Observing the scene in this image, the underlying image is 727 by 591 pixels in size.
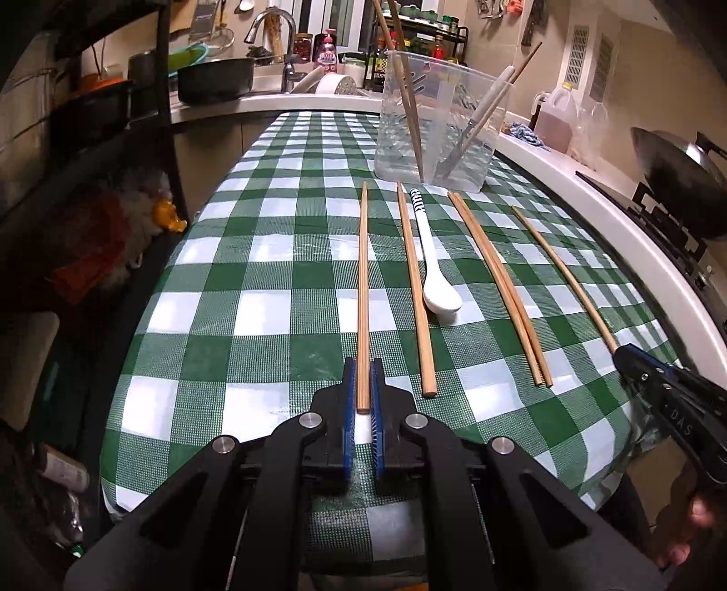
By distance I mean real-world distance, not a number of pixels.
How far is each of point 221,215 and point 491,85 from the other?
1.013ft

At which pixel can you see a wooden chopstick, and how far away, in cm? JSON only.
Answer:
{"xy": [362, 291], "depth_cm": 16.7}

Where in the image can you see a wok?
(682,167)

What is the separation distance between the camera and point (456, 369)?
5.38 inches

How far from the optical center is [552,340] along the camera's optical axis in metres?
0.158

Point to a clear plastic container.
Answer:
[435,122]

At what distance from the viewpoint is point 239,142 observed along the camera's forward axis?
63.2 centimetres

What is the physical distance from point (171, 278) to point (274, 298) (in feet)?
0.260

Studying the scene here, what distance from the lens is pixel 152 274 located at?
0.587m

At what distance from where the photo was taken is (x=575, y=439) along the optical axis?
104 mm

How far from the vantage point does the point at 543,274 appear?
0.211m

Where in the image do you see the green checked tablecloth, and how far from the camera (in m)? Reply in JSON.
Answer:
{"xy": [255, 282], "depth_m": 0.163}

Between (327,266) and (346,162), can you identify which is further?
(346,162)

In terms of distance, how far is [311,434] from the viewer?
0.236ft

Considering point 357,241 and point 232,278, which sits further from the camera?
point 357,241

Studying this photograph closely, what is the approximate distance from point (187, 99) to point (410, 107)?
61.1 cm

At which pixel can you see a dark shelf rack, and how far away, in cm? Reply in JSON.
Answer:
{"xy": [163, 98], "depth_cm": 44.7}

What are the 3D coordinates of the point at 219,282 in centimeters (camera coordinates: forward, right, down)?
(15.9, -9.1, -0.8)

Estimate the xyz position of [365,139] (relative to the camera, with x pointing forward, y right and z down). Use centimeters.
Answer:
(43.4, 0.3, -27.1)

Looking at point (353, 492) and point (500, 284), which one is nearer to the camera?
point (353, 492)

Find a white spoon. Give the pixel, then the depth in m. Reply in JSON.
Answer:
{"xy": [435, 272], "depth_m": 0.178}

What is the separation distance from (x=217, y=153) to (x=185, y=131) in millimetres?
130

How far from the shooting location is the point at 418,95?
0.232m
